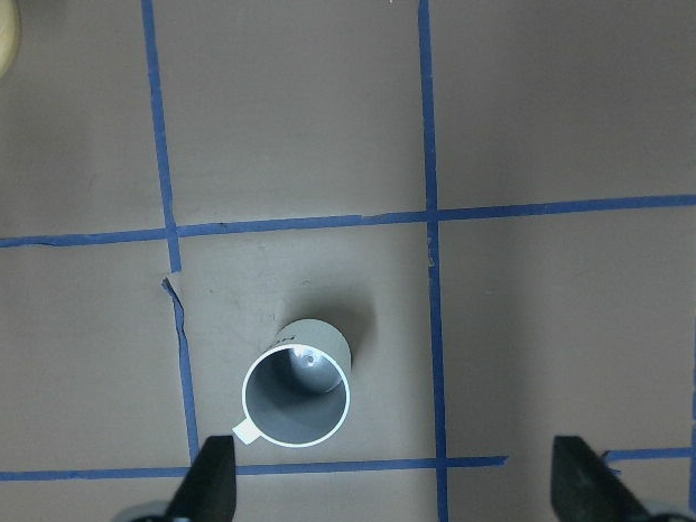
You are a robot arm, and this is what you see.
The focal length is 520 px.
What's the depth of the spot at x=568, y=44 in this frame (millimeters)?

I'd say 444mm.

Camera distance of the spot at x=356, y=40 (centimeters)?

It's about 45cm away.

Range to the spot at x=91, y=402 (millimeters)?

Approximately 510mm.

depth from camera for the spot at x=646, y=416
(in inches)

19in or so.

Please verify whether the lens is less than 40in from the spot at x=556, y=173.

yep

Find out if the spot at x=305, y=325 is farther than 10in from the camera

yep

